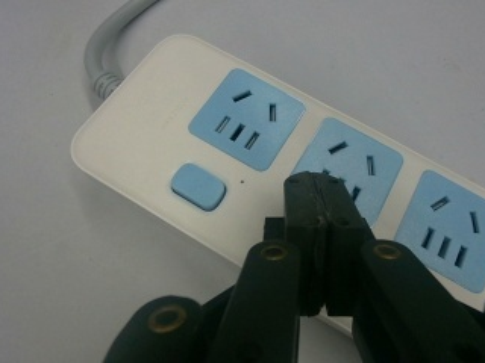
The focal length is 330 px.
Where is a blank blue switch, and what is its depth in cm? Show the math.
Position in the image: (196, 185)
Opposite edges: (177, 173), (222, 201)
Apparent span = √((222 - 177)² + (201 - 173)²) = 53 px
True span ≈ 1.9 cm
Distance from the camera = focal length × true span / apparent span = 330 × 1.9 / 53 = 11.8 cm
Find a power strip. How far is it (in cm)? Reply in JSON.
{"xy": [196, 139], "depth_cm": 12.0}
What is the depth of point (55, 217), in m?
0.136
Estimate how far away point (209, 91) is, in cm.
12.7
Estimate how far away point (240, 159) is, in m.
0.118
